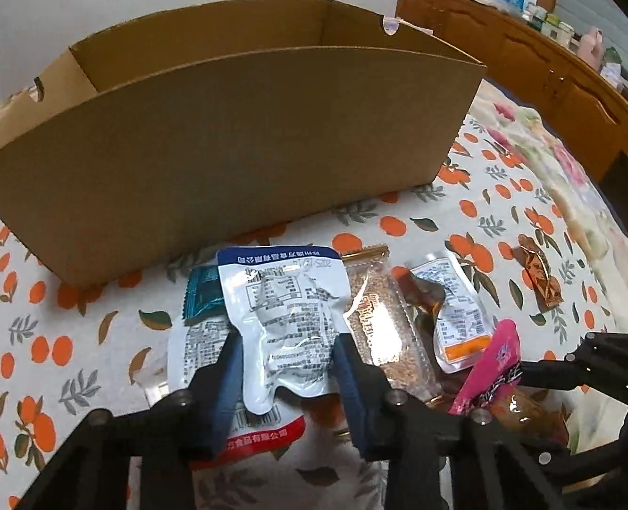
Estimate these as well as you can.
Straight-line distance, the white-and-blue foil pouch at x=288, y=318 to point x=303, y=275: 2.5 cm.
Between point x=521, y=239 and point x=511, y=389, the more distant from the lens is point x=521, y=239.
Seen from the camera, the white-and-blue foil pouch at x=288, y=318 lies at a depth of 13.1 cm.
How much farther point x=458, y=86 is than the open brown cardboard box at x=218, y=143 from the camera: 3.1 cm.
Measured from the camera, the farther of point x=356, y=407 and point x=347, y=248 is point x=347, y=248.
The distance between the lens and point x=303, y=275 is 14.6 cm.
